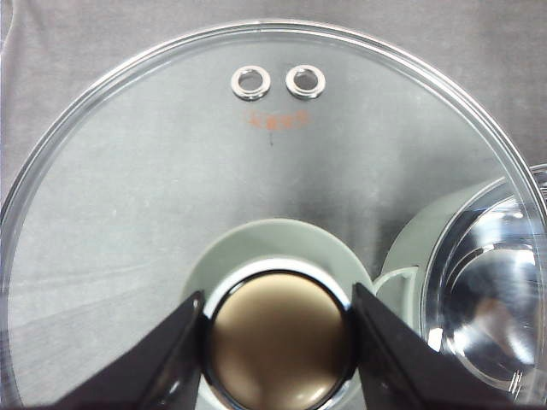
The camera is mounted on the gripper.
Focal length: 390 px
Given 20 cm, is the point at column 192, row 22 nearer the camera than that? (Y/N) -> N.
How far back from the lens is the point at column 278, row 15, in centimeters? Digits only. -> 48.7
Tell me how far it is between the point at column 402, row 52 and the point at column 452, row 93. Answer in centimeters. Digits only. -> 2.9
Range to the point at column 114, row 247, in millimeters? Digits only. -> 429
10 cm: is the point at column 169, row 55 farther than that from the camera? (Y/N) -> Y.
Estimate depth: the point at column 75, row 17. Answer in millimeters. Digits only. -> 487
